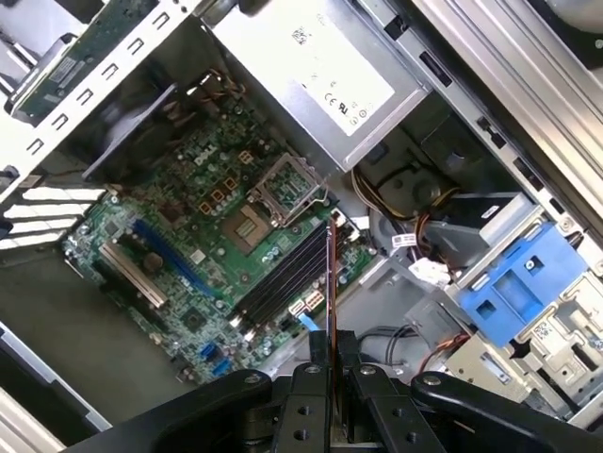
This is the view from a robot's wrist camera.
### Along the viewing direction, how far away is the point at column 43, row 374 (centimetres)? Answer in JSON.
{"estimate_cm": 24.6}

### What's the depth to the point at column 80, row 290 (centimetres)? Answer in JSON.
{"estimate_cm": 37.6}

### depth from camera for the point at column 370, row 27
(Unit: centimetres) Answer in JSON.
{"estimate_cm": 24.0}

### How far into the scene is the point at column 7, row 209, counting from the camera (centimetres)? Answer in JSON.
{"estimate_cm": 26.5}

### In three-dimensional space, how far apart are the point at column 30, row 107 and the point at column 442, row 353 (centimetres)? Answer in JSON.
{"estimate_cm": 44.9}

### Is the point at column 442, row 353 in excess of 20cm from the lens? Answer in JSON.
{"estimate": true}

